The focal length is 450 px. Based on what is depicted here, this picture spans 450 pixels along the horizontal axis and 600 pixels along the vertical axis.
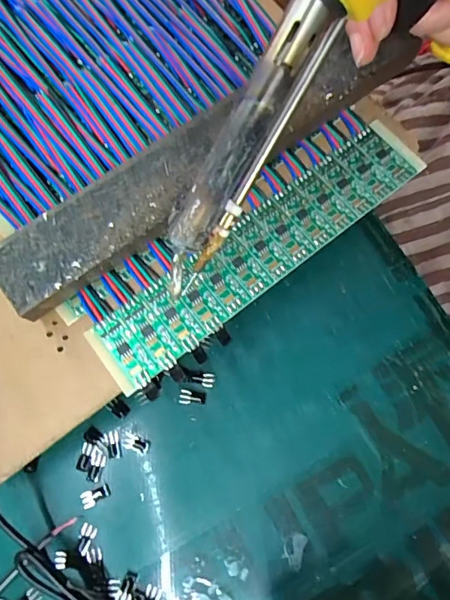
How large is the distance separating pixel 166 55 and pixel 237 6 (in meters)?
0.044

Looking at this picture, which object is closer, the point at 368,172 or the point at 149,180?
the point at 149,180

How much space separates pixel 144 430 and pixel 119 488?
2.7 centimetres

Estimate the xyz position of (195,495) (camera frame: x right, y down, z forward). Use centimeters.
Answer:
(-1.3, 8.8, 20.2)

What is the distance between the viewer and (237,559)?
0.194 metres

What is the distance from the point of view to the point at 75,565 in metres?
0.195

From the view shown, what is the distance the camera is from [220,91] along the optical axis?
0.219 metres

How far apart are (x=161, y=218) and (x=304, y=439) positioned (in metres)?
0.119

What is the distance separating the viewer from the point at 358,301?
0.226 metres

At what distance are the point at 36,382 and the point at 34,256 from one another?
0.169ft

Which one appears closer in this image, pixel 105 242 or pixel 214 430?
pixel 105 242

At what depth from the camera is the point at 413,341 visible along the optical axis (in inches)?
8.64

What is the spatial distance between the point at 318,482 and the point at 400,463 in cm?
3.9

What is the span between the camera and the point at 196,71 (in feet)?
0.712

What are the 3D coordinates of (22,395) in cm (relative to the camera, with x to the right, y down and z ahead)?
(-8.2, 3.9, 18.2)

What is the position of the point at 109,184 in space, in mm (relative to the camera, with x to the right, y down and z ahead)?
(-48, -48, 184)

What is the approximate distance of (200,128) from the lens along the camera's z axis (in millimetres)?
193

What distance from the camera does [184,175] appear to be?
0.615 feet

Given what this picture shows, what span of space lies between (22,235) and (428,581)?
0.220m

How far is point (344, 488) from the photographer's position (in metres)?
0.202
